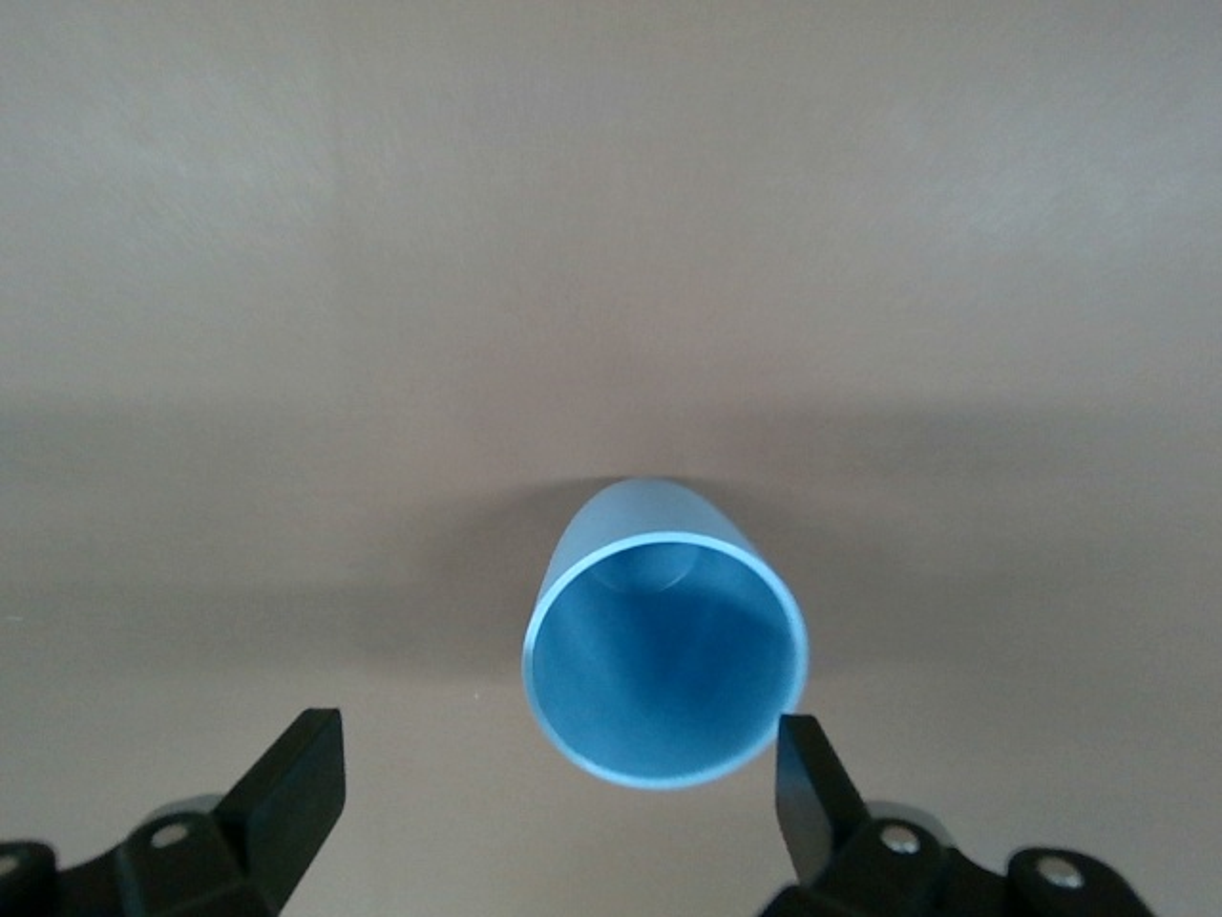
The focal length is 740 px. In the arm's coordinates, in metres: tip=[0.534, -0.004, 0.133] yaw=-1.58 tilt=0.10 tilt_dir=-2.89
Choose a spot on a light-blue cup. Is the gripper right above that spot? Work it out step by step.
Light-blue cup: at (663, 654)
Going straight down, the gripper lands at: (576, 535)
Error right in the image ≈ 0.031 m
Error up in the image ≈ -0.034 m
Image right, in the arm's axes = (cos(yaw), sin(yaw)) = (cos(-1.58), sin(-1.58)) = (-0.009, -1.000)
Image up, in the arm's axes = (-sin(yaw), cos(yaw)) = (1.000, -0.009)
Move = error right × image right + error up × image up = 0.031 × (-0.009, -1.000) + (-0.034) × (1.000, -0.009) = (-0.034, -0.031) m
New position = tip + move = (0.534, -0.004) + (-0.034, -0.031) = (0.500, -0.035) m
Distance to move = √((-0.034)² + (-0.031)²) = 0.046 m
Lined up (within 0.02 m)? 0.046 ≥ 0.02, so no
